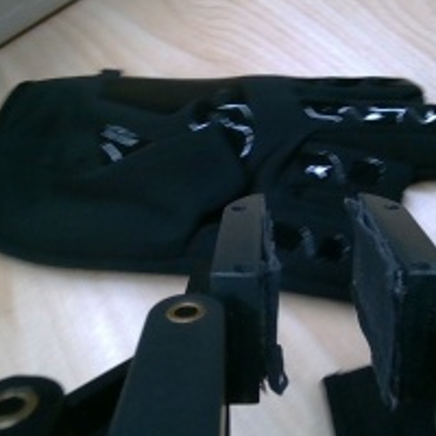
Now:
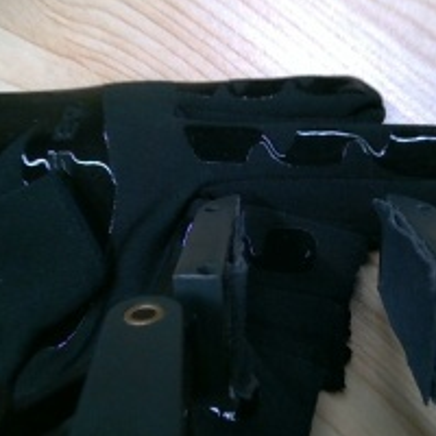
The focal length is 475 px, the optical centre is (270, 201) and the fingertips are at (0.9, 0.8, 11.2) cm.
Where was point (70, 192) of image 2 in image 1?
[223, 136]
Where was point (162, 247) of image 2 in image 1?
[280, 171]
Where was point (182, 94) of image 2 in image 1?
[296, 83]
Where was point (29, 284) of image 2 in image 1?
[196, 187]
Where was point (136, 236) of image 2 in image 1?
[268, 161]
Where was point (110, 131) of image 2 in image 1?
[249, 101]
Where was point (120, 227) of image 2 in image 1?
[255, 157]
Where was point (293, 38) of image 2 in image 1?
[364, 55]
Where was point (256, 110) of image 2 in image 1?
[344, 93]
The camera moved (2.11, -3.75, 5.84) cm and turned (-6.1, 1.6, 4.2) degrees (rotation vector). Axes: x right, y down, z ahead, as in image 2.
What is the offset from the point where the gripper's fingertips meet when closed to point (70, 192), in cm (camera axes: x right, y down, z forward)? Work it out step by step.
Match in image 1: (223, 136)
Lens distortion: small
Corrected for the turn = (223, 136) rotated by (6.1, -1.6, -4.2) degrees = (202, 87)
Shift in x = 202 − 70 = 132 px
Pixels from centre = 202 − 270 = -68 px
Depth = (focal length × move right − pixels from centre × move ahead) / shift = (475 × 2.11 − (-68) × 5.84) / 132 = (1002.25 − (-397.12)) / 132 = 1399.37 / 132 = 10.6 cm
Right of the camera = (x − centre x) × depth / focal length = (70 − 270) × 10.6 / 475 = -4.5 cm
Down from the camera = (y − centre y) × depth / focal length = (192 − 201) × 10.6 / 475 = -0.2 cm
Offset = (right, down, depth) − fingertips = (-4.5, -0.2, 10.6) − (0.9, 0.8, 11.2) = (-5.4, -1.0, -0.6) cm
Between the fingers? no
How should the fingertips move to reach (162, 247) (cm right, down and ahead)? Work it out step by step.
Match in image 1: (280, 171)
Lens distortion: small
Corrected for the turn = (280, 171) rotated by (6.1, -1.6, -4.2) degrees = (263, 120)
Shift in y = 120 − 247 = -127 px
Pixels from centre = 120 − 201 = -81 px
Depth = (focal length × move down − pixels from centre × move ahead) / shift = (475 × (-3.75) − (-81) × 5.84) / (-127) = (-1781.25 − (-473.04)) / (-127) = -1308.21 / (-127) = 10.3 cm
Right of the camera = (x − centre x) × depth / focal length = (162 − 270) × 10.3 / 475 = -2.3 cm
Down from the camera = (y − centre y) × depth / focal length = (247 − 201) × 10.3 / 475 = 1.0 cm
Offset = (right, down, depth) − fingertips = (-2.3, 1.0, 10.3) − (0.9, 0.8, 11.2) = (-3.2, 0.2, -0.9) cm
Between the fingers? maybe
